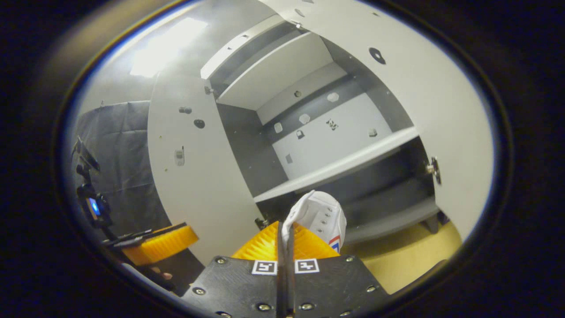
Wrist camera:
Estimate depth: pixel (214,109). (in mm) approximately 434 millimeters
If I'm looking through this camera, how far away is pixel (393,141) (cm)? approximately 20.0 centimeters
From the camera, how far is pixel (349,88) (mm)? approximately 453 millimeters
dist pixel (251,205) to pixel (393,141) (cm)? approximately 38.8 centimeters
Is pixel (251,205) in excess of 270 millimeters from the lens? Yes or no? yes
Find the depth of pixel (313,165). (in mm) approximately 588 millimeters
